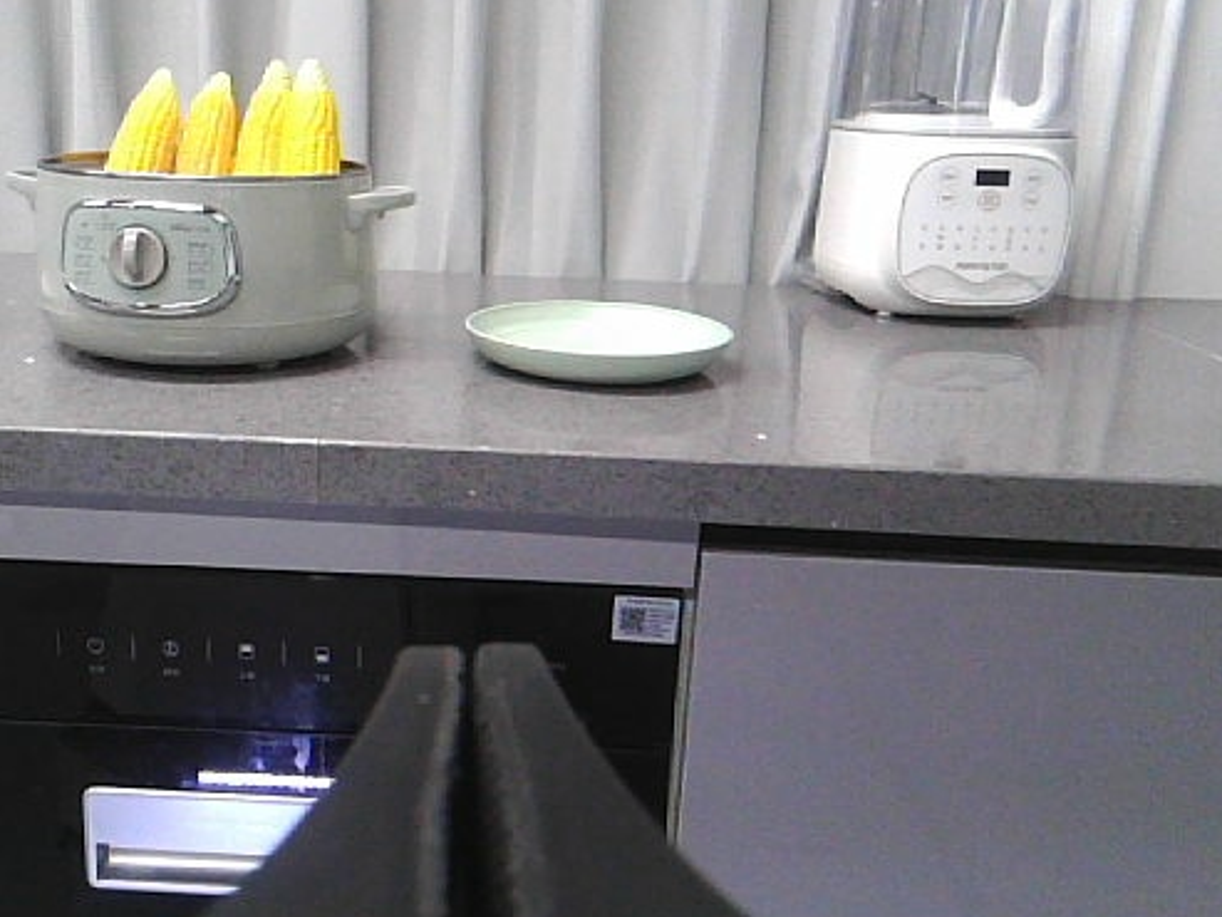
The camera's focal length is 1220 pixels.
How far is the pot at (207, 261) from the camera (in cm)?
84.4
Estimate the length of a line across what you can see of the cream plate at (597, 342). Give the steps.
True size ≈ 18.4 cm
Endpoints: (474, 342), (729, 342)
Size in pixels = 729 - 474 = 255 px
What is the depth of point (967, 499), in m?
0.706
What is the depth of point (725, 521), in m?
0.717
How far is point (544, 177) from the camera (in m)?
1.308
